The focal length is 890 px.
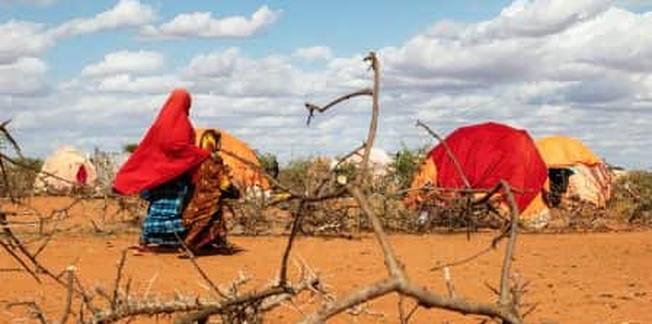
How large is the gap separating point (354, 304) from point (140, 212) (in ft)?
51.9

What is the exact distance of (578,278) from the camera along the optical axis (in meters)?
10.8

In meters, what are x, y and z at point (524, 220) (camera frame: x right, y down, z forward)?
(4.09, 1.20, 18.26)

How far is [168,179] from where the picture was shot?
1205 cm

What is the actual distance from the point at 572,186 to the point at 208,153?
11.9m

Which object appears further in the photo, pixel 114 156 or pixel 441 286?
pixel 114 156

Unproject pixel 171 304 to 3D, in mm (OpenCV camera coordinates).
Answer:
(-375, 345, 2158)

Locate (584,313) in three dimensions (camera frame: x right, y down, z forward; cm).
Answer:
(245, 144, 841)

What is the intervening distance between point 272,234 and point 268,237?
564mm

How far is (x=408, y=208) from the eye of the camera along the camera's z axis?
17855mm

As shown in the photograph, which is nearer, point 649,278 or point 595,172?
point 649,278

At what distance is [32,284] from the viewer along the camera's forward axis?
10.1 metres

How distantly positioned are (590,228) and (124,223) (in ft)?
31.0

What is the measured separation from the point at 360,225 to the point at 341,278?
6.61 m

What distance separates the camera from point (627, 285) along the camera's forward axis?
33.4ft

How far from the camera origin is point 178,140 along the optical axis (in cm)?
1211

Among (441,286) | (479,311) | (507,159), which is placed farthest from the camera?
(507,159)

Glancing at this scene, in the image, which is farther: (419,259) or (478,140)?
(478,140)

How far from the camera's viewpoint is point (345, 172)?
1665mm

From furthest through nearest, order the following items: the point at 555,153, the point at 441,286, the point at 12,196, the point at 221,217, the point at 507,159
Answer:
the point at 555,153 → the point at 507,159 → the point at 221,217 → the point at 441,286 → the point at 12,196

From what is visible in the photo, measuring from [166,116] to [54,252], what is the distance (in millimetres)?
2639

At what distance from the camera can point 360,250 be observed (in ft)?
44.1

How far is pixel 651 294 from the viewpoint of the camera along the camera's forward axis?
9.52 meters
